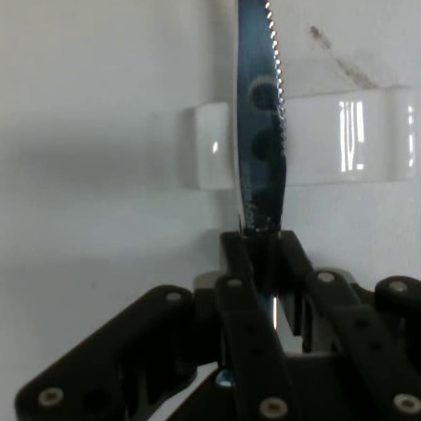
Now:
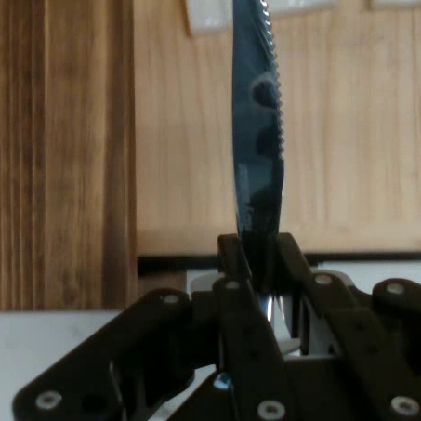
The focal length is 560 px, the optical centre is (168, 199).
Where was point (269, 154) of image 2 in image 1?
moved
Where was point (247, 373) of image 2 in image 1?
on the gripper
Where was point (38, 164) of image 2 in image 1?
out of view
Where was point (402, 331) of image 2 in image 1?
moved
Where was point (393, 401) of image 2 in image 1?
on the gripper
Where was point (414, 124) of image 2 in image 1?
out of view
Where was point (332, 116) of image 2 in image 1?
out of view
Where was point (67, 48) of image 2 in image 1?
out of view
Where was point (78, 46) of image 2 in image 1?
out of view
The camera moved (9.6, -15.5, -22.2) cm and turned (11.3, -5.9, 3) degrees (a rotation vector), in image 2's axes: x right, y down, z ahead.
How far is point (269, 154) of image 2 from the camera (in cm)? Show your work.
Same point in image 1: it moved, so can't triangulate
Depth by eye ≈ 17.9 cm
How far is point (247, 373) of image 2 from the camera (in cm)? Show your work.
Same point in image 1: it moves with the camera, so can't triangulate
Depth by eye ≈ 10.3 cm
